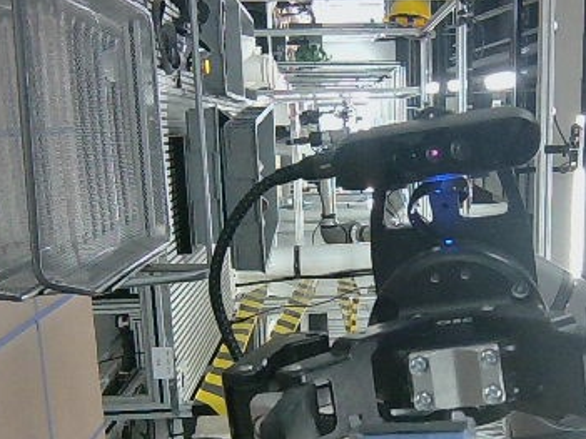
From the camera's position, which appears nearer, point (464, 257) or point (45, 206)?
point (464, 257)

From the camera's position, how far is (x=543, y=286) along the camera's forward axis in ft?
1.340

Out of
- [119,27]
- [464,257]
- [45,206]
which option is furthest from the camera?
[119,27]

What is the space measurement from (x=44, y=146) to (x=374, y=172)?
1.457ft

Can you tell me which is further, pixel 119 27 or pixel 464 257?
pixel 119 27

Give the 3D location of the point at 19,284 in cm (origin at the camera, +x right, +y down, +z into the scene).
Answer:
(-23.0, 5.6, 68.5)

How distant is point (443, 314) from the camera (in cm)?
27.0

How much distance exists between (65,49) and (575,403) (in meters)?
0.647

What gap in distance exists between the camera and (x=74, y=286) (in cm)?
65.6

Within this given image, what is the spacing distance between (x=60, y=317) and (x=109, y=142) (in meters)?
0.358

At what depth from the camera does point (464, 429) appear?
17.8 cm

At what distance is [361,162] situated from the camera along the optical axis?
316 millimetres

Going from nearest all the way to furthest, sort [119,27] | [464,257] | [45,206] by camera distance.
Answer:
[464,257], [45,206], [119,27]

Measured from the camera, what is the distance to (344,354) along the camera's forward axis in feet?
0.826

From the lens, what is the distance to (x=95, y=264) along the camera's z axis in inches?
29.96

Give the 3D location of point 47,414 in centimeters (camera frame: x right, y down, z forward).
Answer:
(-32.2, 25.9, 105.2)

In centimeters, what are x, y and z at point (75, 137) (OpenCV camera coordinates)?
(-20.5, -7.6, 77.8)

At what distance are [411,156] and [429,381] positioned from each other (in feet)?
0.340

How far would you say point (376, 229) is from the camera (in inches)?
12.35

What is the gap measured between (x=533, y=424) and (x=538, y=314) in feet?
1.047

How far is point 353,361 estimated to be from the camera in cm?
25.1

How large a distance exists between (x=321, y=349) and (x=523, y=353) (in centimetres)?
7.6
